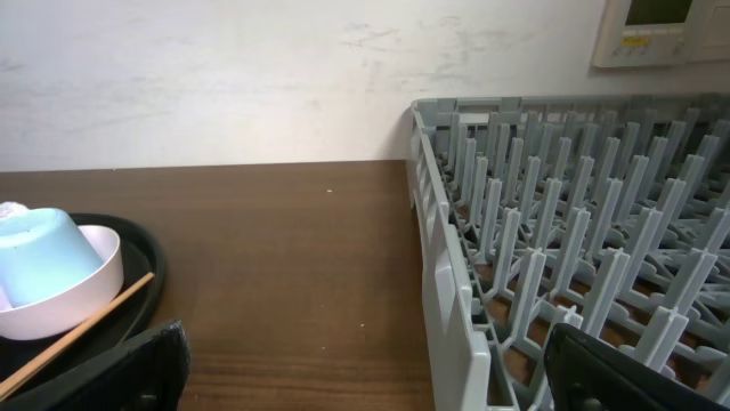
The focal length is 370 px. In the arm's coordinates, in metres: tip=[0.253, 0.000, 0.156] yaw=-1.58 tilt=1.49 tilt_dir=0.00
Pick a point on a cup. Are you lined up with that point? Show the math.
Cup: pixel (40, 254)
Going straight down, the gripper lands: below the image
Error right in the image ~ -0.269 m
Error up in the image ~ 0.174 m
Image right, in the arm's axes = (cos(yaw), sin(yaw)) = (cos(-1.58), sin(-1.58)) = (-0.009, -1.000)
Image up, in the arm's axes = (-sin(yaw), cos(yaw)) = (1.000, -0.009)
Move = error right * image right + error up * image up = -0.269 * (-0.009, -1.000) + 0.174 * (1.000, -0.009) = (0.176, 0.267) m
Target = tip + move = (0.253, 0.000) + (0.176, 0.267) = (0.429, 0.267) m
Distance to move = sqrt(0.176**2 + 0.267**2) = 0.320 m
Lined up (within 0.02 m)? 0.320 >= 0.02, so no
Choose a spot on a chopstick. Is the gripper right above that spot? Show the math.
Chopstick: pixel (96, 319)
Going straight down, the gripper lands: below the image
Error right in the image ~ -0.237 m
Error up in the image ~ 0.160 m
Image right, in the arm's axes = (cos(yaw), sin(yaw)) = (cos(-1.58), sin(-1.58)) = (-0.009, -1.000)
Image up, in the arm's axes = (-sin(yaw), cos(yaw)) = (1.000, -0.009)
Move = error right * image right + error up * image up = -0.237 * (-0.009, -1.000) + 0.160 * (1.000, -0.009) = (0.162, 0.236) m
Target = tip + move = (0.253, 0.000) + (0.162, 0.236) = (0.415, 0.236) m
Distance to move = sqrt(0.162**2 + 0.236**2) = 0.286 m
Lined up (within 0.02 m)? 0.286 >= 0.02, so no
